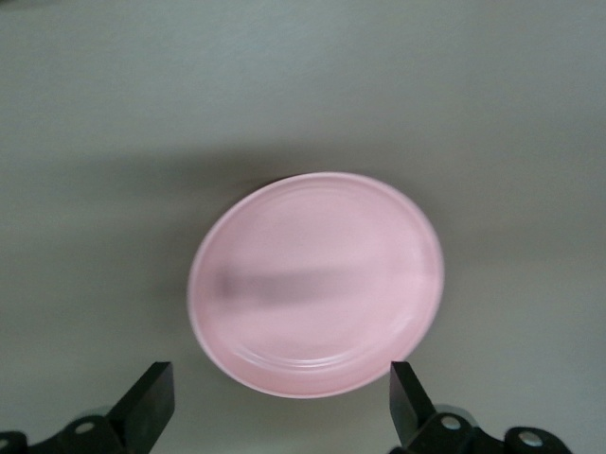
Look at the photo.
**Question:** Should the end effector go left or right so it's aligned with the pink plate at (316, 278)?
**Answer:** Right, I think.

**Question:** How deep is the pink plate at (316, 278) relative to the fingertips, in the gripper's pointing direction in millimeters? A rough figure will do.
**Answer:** About 141 mm along the axis.

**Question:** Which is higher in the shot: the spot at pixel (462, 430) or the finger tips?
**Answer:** In the shot, the finger tips appear higher than the spot at pixel (462, 430).

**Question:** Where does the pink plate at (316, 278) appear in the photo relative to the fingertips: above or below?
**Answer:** In the photo, the pink plate at (316, 278) is above the fingertips.

